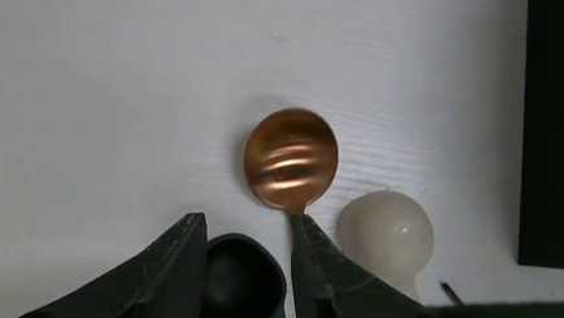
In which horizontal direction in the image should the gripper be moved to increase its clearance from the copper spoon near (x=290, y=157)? left
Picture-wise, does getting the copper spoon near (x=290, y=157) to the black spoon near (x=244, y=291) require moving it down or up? down
